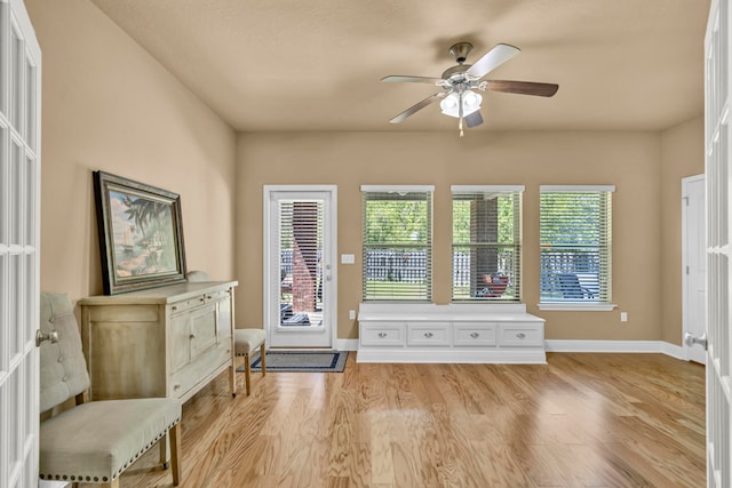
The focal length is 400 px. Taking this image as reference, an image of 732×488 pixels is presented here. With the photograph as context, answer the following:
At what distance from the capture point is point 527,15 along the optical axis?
2.46m

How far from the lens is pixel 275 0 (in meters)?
2.35

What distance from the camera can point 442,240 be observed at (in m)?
4.92

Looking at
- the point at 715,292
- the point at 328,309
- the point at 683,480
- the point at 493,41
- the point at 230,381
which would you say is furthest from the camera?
the point at 328,309

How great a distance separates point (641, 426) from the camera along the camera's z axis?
2.82 metres

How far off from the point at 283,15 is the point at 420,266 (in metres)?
3.24

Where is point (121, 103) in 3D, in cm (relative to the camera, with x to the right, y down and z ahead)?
(-163, -94, 265)

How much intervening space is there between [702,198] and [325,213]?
164 inches

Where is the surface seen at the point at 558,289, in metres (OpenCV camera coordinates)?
(2.38, 0.57, 4.93)

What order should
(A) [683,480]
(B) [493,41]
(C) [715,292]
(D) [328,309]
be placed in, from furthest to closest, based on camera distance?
(D) [328,309] → (B) [493,41] → (A) [683,480] → (C) [715,292]

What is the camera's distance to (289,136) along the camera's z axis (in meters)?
4.95

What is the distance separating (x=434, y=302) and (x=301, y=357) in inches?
67.7

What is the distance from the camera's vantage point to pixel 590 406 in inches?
126

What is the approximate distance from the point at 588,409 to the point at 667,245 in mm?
2809

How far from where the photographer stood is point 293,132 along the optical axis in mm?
4941

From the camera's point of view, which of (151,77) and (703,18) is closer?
(703,18)

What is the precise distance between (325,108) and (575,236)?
3.38m

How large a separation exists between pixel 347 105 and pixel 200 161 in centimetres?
155

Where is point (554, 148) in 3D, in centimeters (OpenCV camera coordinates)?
(232, -118, 491)

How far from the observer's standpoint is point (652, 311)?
487cm

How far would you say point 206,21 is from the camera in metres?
2.54

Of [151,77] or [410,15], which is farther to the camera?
[151,77]

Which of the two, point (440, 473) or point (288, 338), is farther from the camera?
point (288, 338)
